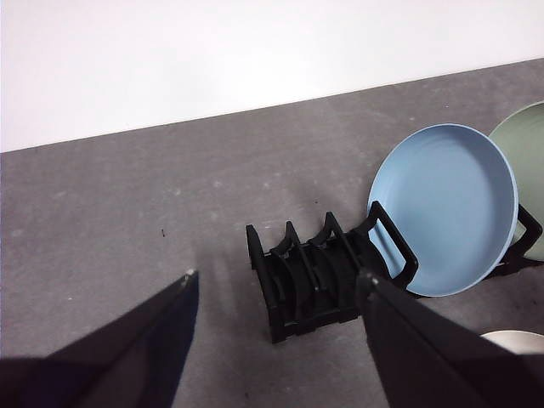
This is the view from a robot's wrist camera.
Distance the end effector must still advance to come level with the light blue plate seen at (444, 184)? Measure in inches. Roughly is fine. Reply in plain English.
The light blue plate is 13 inches ahead.
In the left-right direction, how far is the light blue plate from the fingers? Measure in inches. Roughly is fine. Reply in plain English.
I'd say 8 inches to the right.
